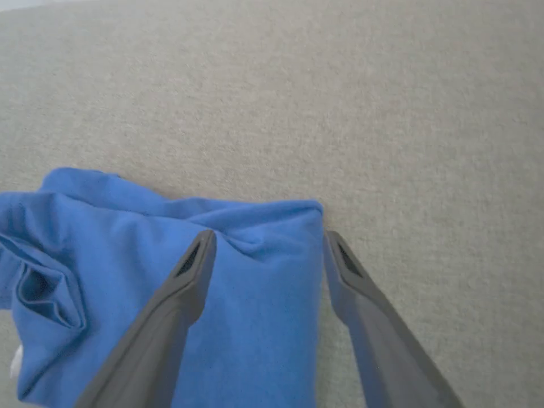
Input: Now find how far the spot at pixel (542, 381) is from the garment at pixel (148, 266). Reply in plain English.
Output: Straight-line distance, the garment at pixel (148, 266) to the spot at pixel (542, 381): 22.7 centimetres.
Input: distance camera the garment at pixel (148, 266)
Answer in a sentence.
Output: Measured from the camera, the garment at pixel (148, 266) is 15.4 centimetres away.
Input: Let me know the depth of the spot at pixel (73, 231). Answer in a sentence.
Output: Relative to the camera, the spot at pixel (73, 231) sits at a depth of 16.3 centimetres.
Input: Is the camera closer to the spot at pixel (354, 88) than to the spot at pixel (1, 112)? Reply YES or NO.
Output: YES
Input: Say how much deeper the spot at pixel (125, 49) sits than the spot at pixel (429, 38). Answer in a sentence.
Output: The camera's distance to the spot at pixel (125, 49) is greater than its distance to the spot at pixel (429, 38) by 4.5 centimetres.
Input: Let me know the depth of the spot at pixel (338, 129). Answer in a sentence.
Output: The spot at pixel (338, 129) lies at roughly 21.2 centimetres from the camera.
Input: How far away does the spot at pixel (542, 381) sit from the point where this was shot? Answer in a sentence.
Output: Relative to the camera, the spot at pixel (542, 381) sits at a depth of 14.6 centimetres.
